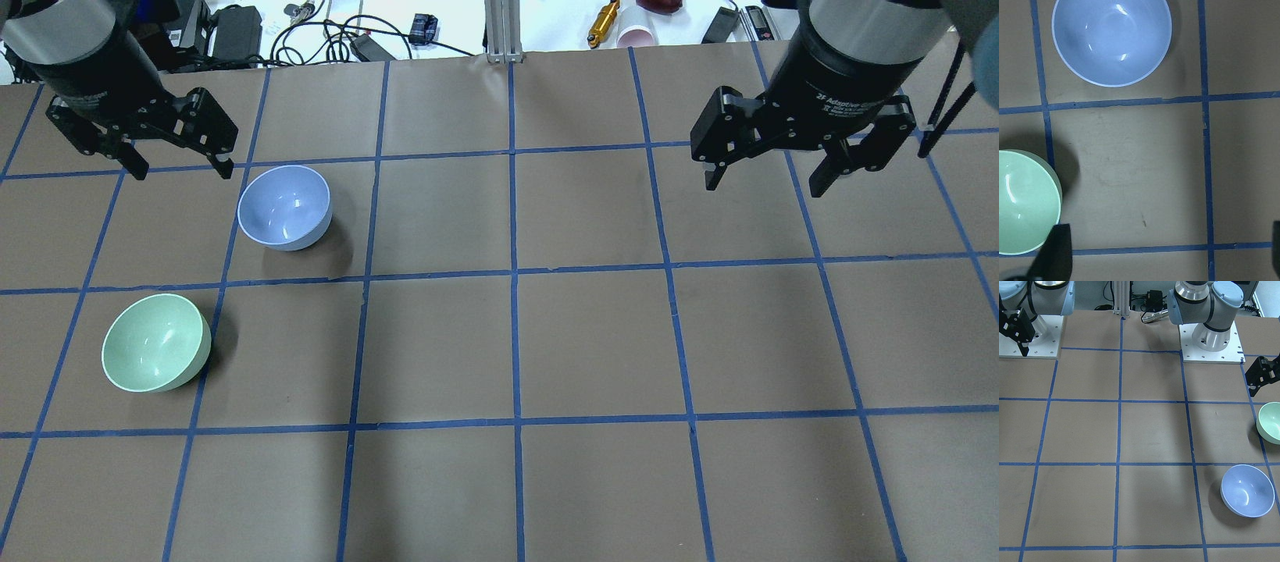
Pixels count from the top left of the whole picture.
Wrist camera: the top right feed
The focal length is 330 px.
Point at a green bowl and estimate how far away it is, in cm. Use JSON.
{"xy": [1007, 203], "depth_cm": 50.9}
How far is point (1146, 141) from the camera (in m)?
0.503
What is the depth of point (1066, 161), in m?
0.512
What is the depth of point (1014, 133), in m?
0.508
